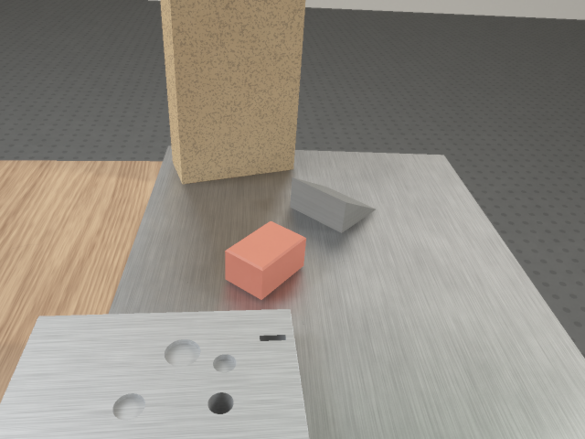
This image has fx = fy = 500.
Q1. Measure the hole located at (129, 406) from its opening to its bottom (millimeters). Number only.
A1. 3

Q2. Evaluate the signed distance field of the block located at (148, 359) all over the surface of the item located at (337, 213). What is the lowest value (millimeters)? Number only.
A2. 127

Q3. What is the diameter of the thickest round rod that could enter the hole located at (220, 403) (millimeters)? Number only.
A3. 13

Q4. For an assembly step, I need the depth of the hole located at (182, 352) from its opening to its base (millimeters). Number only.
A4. 4

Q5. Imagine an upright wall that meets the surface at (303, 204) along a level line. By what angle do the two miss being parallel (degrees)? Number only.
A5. 0

